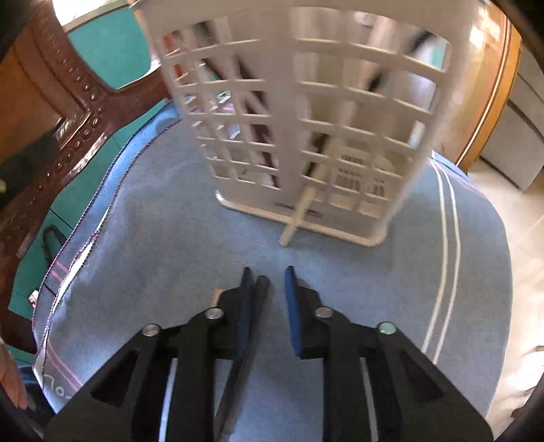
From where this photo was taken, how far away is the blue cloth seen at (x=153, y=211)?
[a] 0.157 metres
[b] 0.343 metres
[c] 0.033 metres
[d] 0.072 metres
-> a
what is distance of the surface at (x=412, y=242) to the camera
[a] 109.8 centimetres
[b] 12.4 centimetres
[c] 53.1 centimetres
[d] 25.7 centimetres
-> b
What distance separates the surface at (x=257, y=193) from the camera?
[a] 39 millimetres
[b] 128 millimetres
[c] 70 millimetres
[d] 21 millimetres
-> b
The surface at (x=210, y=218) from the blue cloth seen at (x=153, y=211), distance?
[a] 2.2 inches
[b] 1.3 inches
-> a
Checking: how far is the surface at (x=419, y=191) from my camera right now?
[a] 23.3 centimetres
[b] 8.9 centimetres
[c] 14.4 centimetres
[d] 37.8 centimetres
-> c
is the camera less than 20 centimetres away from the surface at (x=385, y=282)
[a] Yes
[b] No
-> a
